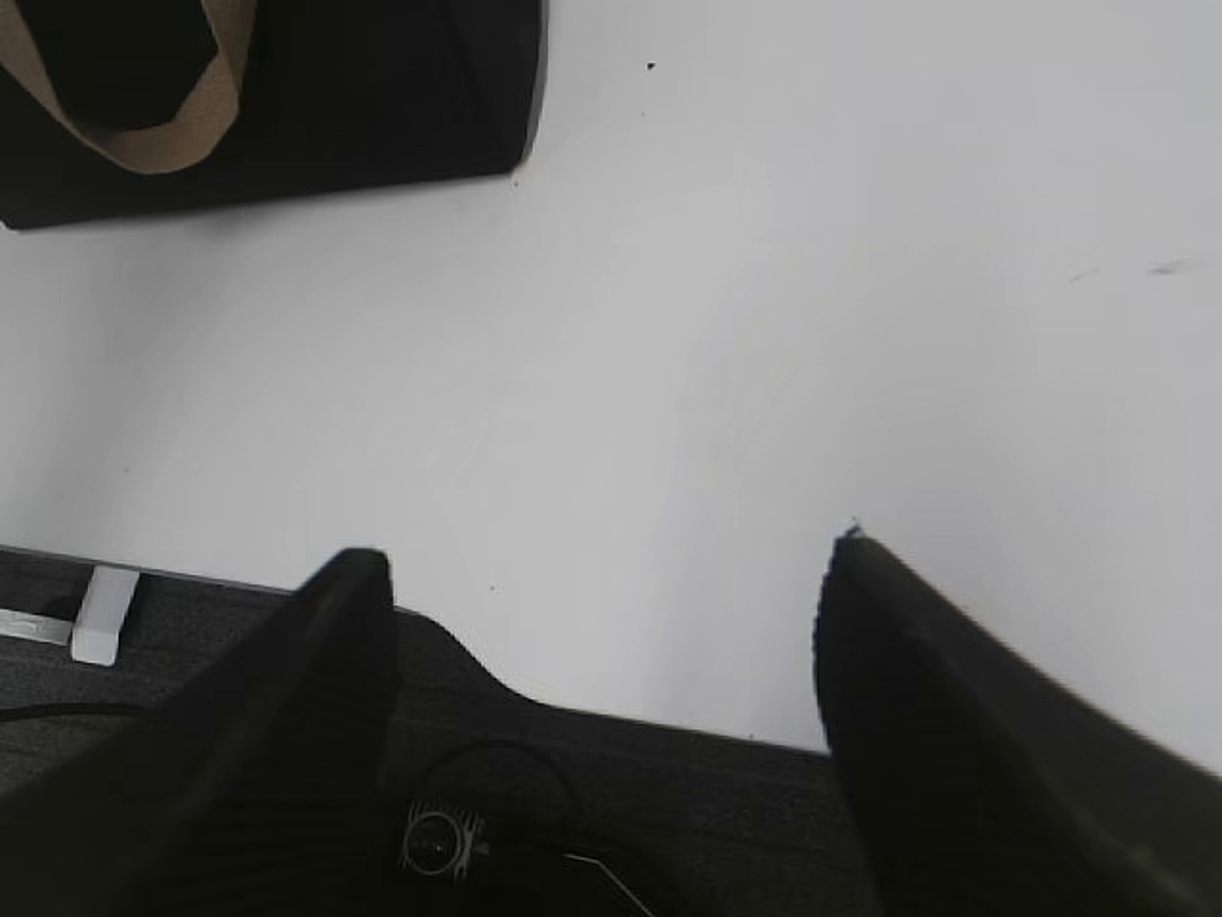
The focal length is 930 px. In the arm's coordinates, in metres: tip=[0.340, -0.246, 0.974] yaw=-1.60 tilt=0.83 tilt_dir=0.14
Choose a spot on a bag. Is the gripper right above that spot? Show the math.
Bag: pixel (344, 96)
Going straight down, the gripper lands at: (709, 732)
Gap right in the image ≈ -0.122 m
Gap up in the image ≈ 0.228 m
Image right, in the arm's axes = (cos(yaw), sin(yaw)) = (cos(-1.60), sin(-1.60)) = (-0.029, -1.000)
Image up, in the arm's axes = (-sin(yaw), cos(yaw)) = (1.000, -0.029)
Move = gap right * image right + gap up * image up = -0.122 * (-0.029, -1.000) + 0.228 * (1.000, -0.029) = (0.232, 0.115) m
Goal = tip + move = (0.340, -0.246) + (0.232, 0.115) = (0.572, -0.131) m
Distance to move = sqrt(0.232^2 + 0.115^2) = 0.259 m
Lined up (within 0.02 m)? 0.259 >= 0.02, so no
